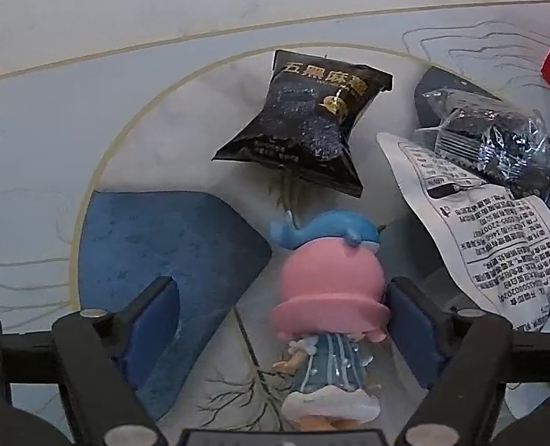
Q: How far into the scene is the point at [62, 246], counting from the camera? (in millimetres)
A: Around 176mm.
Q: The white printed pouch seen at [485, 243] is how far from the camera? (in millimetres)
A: Depth: 182mm.
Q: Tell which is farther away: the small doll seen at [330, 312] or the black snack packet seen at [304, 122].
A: The more distant is the black snack packet.
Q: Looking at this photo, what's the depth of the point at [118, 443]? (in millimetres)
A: I'd say 65mm.
